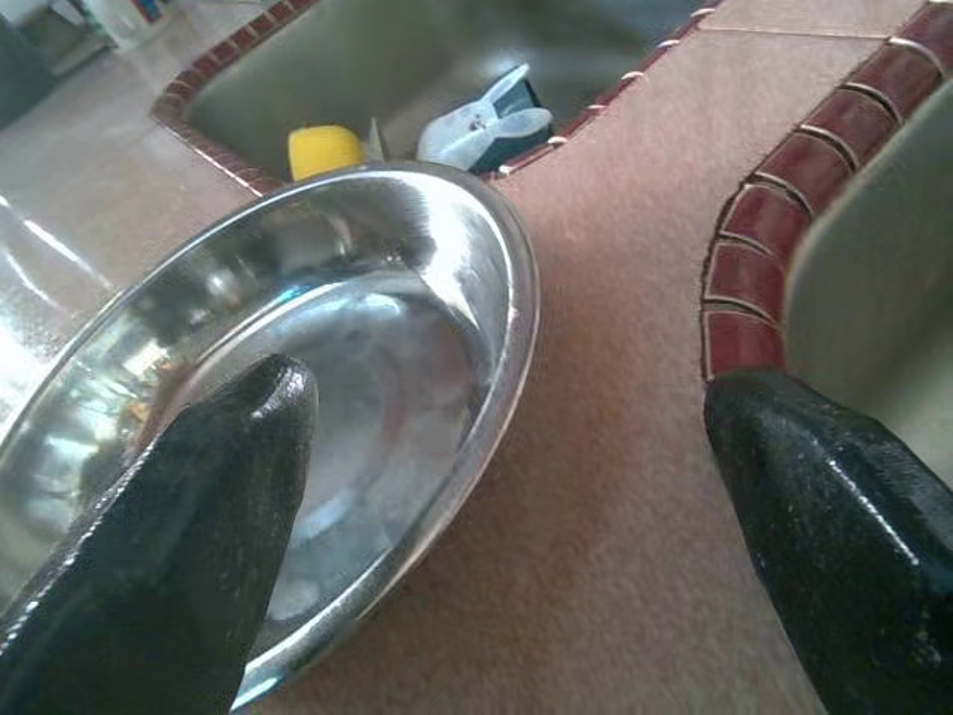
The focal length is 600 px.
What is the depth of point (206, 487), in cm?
6.3
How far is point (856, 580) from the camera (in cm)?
6.3
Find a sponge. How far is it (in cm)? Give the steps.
Location: (329, 148)
Edges: (288, 157), (358, 139)
Size in the image = √((358 − 288)² + (157 − 139)²) = 72 px
Real size ≈ 5.0 cm
Depth = focal length × real size ÷ size in the image = 600 × 5.0 ÷ 72 = 41.7 cm
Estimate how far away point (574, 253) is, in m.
0.152
